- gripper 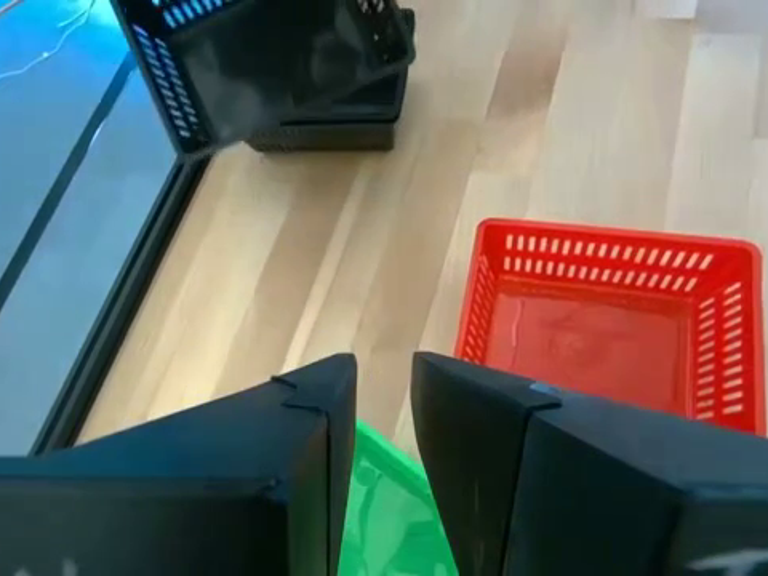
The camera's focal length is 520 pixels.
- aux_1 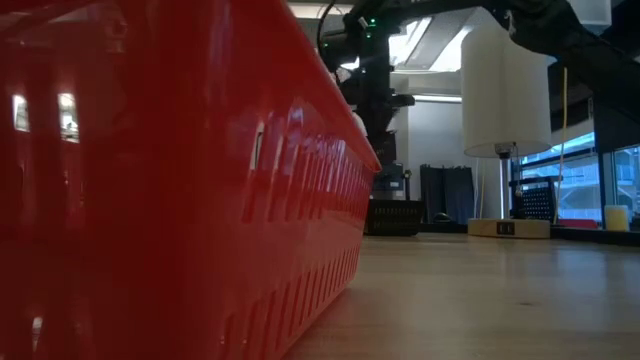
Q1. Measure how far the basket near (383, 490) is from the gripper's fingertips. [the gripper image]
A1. 23.9 centimetres

